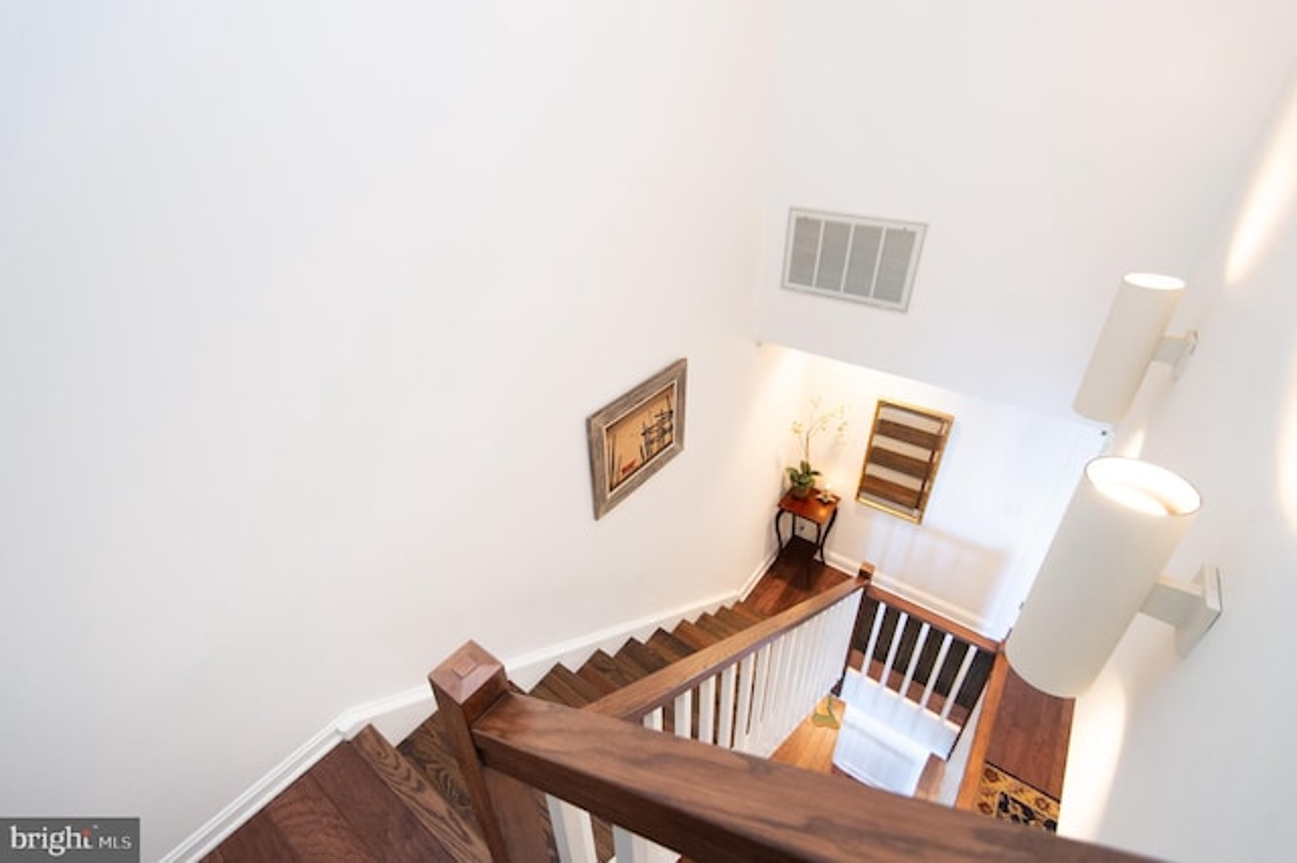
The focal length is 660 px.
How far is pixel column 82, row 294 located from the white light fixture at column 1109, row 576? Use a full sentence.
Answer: Going straight from pixel column 82, row 294 to the white light fixture at column 1109, row 576 covers 174.8 centimeters.
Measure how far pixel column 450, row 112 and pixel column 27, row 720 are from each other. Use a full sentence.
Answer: Measured point to point, pixel column 450, row 112 and pixel column 27, row 720 are 142.0 centimeters apart.
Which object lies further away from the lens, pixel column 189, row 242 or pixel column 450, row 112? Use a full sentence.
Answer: Comparing how far pixel column 189, row 242 and pixel column 450, row 112 are from the camera, the farther is pixel column 450, row 112.
